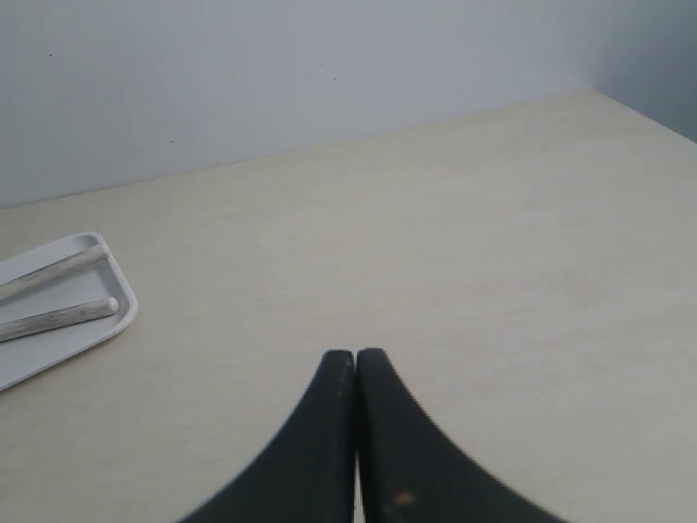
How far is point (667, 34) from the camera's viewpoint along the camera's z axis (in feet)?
2.196

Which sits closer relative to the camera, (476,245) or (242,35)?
(476,245)

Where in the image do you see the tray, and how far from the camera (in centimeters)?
(108, 332), 42.2 centimeters

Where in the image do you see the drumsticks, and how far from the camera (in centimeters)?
[60,317], 44.6 centimeters

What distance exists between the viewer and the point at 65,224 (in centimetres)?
60.1

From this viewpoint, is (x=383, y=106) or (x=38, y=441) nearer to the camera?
(x=38, y=441)

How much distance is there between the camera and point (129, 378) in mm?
388

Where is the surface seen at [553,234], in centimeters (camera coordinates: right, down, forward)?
(17.6, -0.5, 45.9)

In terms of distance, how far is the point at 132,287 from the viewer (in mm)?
482

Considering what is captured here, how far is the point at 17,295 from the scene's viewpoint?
19.43 inches

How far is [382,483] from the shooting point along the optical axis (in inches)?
2.74

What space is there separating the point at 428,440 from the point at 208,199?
1.828 feet

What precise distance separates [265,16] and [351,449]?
0.570 meters

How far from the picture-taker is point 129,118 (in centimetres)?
62.6

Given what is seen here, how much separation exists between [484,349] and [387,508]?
12.42 inches

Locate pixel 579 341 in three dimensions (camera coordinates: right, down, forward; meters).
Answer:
(0.154, 0.067, 0.358)

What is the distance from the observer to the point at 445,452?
7.6 centimetres

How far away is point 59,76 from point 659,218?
2.003ft

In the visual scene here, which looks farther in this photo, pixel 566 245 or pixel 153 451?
pixel 566 245
